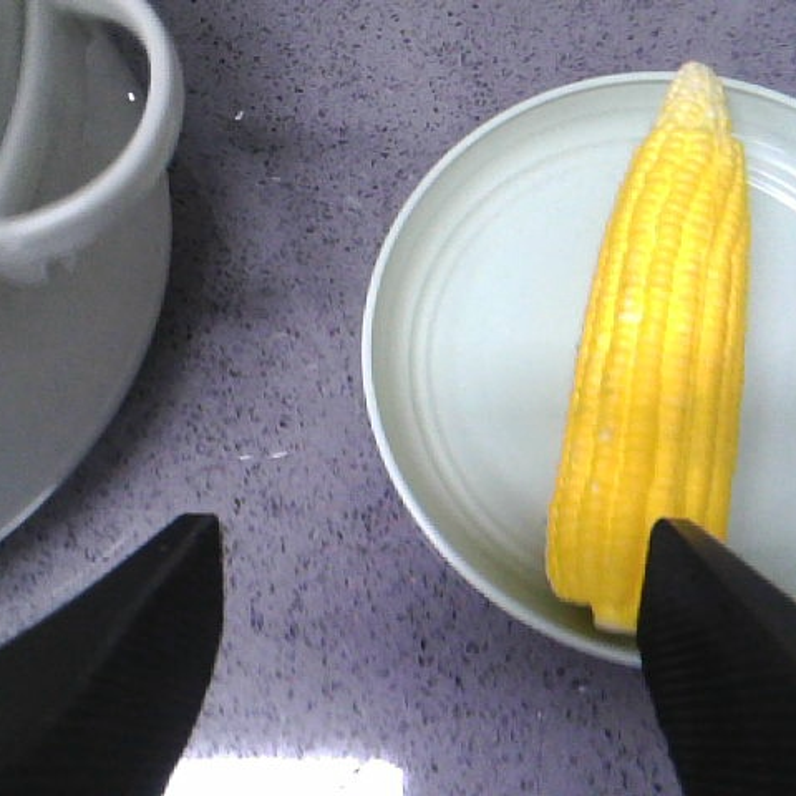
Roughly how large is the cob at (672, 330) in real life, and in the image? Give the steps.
Actual span ≈ 17.6 cm
Opposite edges: (617, 631), (718, 80)
Apparent span = sqrt((718 - 617)^2 + (631 - 80)^2) = 560 px
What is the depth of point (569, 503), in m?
0.23
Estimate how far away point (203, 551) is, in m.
0.11
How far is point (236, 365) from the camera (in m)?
0.28
